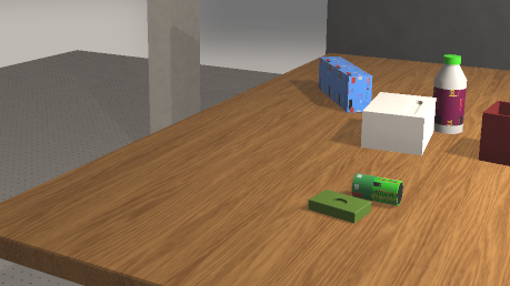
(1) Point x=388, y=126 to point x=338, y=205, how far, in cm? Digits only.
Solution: 27.8
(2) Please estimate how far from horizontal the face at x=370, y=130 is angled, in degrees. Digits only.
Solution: 90
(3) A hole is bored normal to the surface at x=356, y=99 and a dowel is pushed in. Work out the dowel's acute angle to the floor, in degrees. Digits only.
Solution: 0
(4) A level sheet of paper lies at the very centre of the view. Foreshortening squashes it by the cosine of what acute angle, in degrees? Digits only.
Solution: 71
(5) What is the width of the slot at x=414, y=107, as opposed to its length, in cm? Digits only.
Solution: 1.8
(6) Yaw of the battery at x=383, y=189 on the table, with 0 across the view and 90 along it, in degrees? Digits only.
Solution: 27
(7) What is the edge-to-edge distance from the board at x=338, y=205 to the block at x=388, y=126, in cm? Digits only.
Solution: 23.0
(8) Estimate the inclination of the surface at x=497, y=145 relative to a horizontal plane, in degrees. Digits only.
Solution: 90
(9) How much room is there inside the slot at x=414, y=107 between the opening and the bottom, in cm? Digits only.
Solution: 0.7
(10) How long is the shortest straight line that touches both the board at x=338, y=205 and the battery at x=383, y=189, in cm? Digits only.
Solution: 1.5
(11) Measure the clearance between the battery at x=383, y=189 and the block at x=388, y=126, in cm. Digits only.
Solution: 19.0
